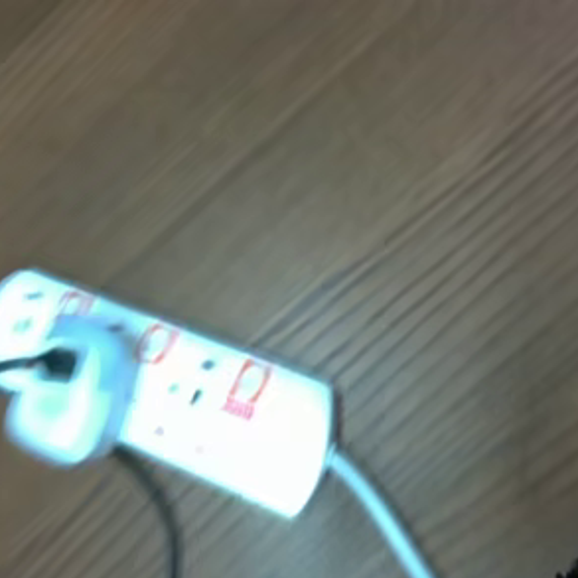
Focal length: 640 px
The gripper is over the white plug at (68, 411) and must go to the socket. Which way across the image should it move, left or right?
right

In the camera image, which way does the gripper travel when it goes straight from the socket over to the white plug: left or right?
left

